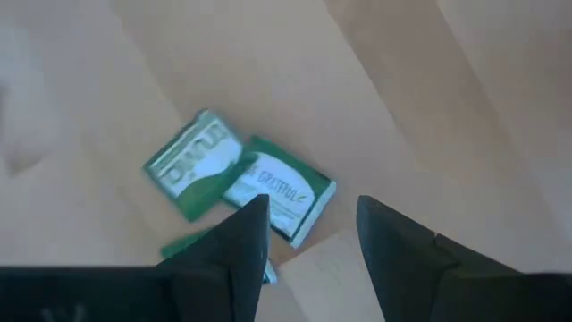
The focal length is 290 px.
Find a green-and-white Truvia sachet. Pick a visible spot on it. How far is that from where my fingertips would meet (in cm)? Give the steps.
Where the fingertips would meet: pixel (313, 209), depth ≈ 10.9 cm
Green-and-white Truvia sachet: pixel (281, 177), depth ≈ 14.7 cm
Forward = object depth - fingertip depth = 14.7 - 10.9 = 3.8 cm
Right of the fingertips ≈ -1.3 cm
Down from the fingertips ≈ -1.0 cm
Total distance = √(forward² + right² + down²) = √(3.8² + (-1.3)² + (-1.0)²) = 4.1 cm
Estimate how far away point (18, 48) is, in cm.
15.1
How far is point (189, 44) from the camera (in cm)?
15.0
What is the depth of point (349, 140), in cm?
15.3
